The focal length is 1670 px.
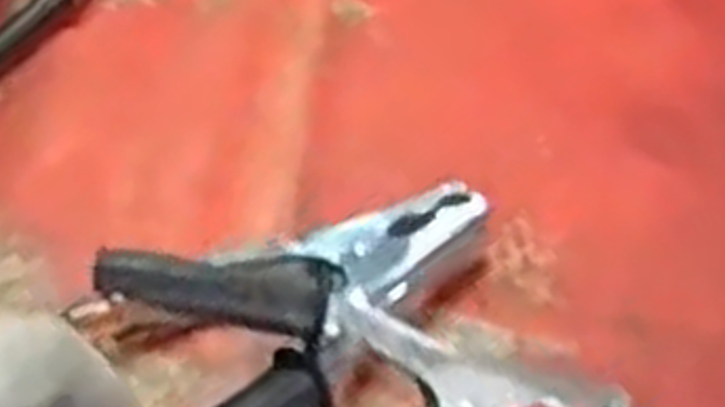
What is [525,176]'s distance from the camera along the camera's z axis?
0.543 metres

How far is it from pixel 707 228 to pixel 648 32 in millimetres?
87

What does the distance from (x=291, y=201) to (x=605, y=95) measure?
0.117 meters

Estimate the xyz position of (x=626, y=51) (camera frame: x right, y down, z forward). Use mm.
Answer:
(92, -53, 582)

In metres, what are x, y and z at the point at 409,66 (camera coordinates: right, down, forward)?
(0.016, -0.047, 0.567)

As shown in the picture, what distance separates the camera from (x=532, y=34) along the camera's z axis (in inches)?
22.93

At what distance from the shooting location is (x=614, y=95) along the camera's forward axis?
569 millimetres

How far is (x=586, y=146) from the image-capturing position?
0.554 metres

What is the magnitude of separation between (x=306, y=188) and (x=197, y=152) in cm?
3.8

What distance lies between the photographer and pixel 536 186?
1.775ft

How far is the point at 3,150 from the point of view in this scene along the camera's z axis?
529 mm

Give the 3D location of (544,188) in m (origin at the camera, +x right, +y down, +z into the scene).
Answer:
(0.059, -0.005, 0.541)

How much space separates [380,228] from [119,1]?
139 millimetres

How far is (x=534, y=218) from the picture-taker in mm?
529

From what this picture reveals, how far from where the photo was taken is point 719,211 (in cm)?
54.1

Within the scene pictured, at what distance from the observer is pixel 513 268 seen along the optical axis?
513 millimetres

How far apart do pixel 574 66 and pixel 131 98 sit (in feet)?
0.498

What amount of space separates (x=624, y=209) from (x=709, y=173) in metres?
0.035
